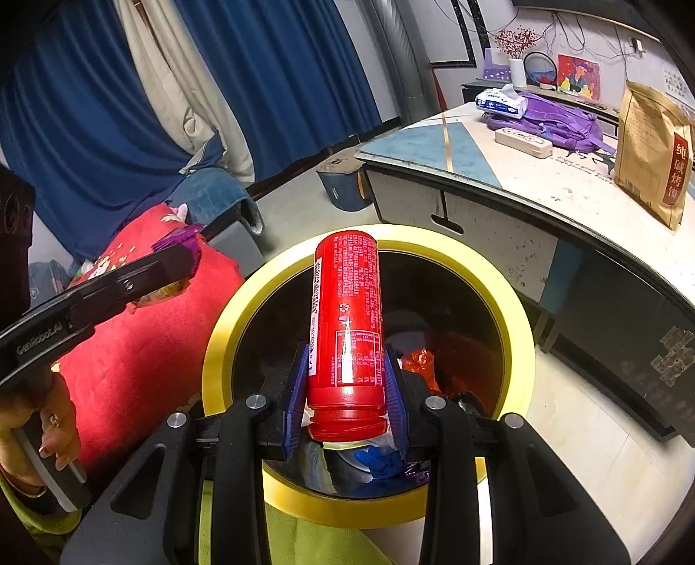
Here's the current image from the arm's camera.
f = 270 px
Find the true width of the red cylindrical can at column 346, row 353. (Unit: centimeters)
3.0 cm
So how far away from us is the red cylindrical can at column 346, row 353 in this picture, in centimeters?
10.1 cm
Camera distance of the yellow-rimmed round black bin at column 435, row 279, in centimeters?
26.4 cm
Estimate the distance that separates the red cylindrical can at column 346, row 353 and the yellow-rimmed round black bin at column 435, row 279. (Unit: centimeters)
19.0 cm
